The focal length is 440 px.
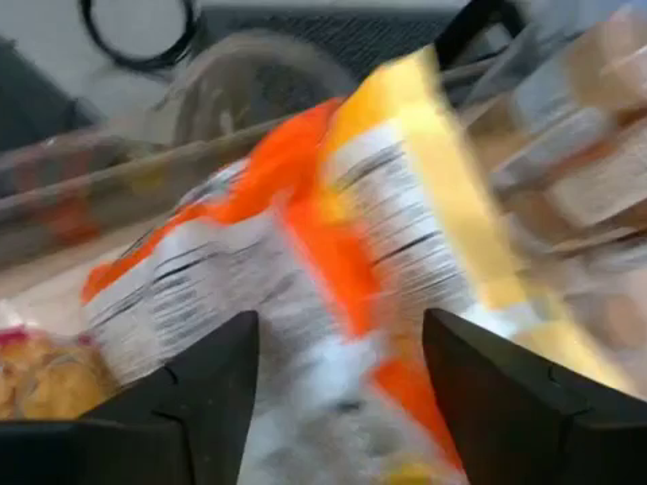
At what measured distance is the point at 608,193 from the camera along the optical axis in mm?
240

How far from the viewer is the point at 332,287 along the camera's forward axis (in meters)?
0.103

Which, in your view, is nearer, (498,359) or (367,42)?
(498,359)

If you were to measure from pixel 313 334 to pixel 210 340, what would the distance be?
28 millimetres

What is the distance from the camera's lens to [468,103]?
0.294 meters

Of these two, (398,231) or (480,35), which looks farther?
(480,35)

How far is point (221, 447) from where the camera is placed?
7.3cm

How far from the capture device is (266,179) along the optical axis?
114mm

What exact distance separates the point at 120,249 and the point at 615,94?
9.50 inches

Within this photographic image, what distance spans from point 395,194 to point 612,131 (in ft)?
0.582

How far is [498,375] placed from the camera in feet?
0.244

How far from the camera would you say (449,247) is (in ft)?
0.331

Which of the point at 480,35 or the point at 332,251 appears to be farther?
the point at 480,35

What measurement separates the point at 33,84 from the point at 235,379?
572 mm

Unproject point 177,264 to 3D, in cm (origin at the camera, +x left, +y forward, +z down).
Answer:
(4.0, 11.8, 0.6)

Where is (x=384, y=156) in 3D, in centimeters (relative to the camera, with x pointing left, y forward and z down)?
(-1.5, 10.7, -2.1)

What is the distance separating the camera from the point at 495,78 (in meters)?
0.272

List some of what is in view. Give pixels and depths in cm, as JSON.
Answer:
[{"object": "orange-and-yellow snack packet", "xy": [334, 256], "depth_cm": 10.6}]
